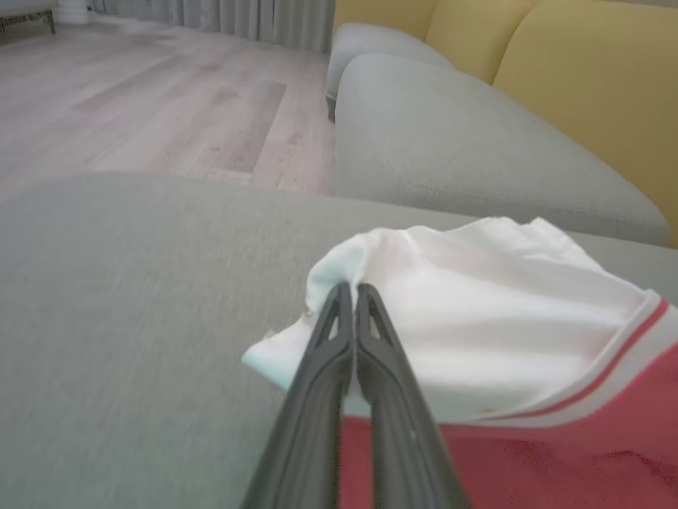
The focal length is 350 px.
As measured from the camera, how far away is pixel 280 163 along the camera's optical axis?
1.237 metres

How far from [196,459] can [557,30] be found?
4.596 feet

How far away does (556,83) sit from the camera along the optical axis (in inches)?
39.73

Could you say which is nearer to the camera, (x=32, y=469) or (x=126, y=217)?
(x=32, y=469)

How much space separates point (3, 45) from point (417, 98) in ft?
7.598

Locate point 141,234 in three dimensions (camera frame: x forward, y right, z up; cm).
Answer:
(25.4, -14.3, 1.4)

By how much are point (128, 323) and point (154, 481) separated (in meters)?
0.088

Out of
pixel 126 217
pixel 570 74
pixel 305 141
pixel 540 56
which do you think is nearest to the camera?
pixel 126 217

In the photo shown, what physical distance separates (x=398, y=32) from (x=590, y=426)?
249.8cm

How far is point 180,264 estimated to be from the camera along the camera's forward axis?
0.230 metres

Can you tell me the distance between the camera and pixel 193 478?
133 millimetres

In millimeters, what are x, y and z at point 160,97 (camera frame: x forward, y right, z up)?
(1545, -778, 687)

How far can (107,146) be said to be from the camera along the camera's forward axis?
43.91 inches

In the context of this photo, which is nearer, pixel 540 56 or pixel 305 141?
pixel 540 56

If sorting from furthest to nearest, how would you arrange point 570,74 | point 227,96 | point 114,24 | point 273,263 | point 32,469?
point 114,24 > point 227,96 > point 570,74 > point 273,263 > point 32,469

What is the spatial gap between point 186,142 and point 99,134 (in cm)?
27.0

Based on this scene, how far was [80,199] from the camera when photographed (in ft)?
0.941

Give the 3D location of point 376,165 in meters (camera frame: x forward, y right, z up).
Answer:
(0.574, 0.063, 0.148)

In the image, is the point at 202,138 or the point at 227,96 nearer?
the point at 202,138

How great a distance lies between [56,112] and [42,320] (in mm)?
1474

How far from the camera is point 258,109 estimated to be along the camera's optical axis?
163.5cm

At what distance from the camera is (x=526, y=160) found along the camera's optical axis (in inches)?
22.78

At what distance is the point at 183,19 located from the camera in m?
2.999
